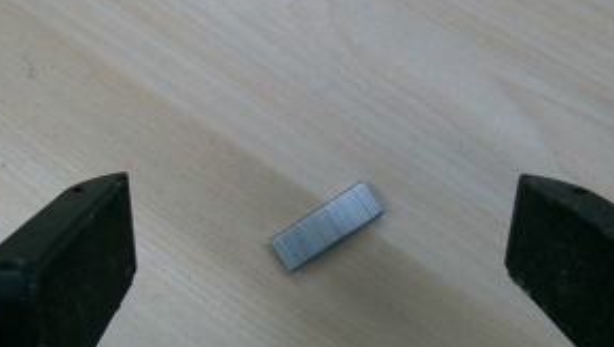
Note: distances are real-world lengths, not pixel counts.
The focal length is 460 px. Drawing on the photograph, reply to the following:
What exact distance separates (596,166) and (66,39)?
194mm

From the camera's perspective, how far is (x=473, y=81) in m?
0.163

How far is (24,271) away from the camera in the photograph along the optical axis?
59 mm

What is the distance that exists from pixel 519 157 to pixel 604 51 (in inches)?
1.92

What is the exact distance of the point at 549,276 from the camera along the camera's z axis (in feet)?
0.288

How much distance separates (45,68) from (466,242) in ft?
0.535

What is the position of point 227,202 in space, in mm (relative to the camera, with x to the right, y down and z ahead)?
(-27, 10, 157)

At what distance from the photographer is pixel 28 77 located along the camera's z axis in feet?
0.543

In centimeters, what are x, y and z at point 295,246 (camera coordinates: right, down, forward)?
(-0.4, 2.3, 14.8)

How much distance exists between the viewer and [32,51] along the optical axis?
16.7 cm

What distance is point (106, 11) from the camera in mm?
169

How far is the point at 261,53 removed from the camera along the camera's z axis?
16.6cm

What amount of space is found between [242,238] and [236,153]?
2.9cm

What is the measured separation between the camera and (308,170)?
0.159m
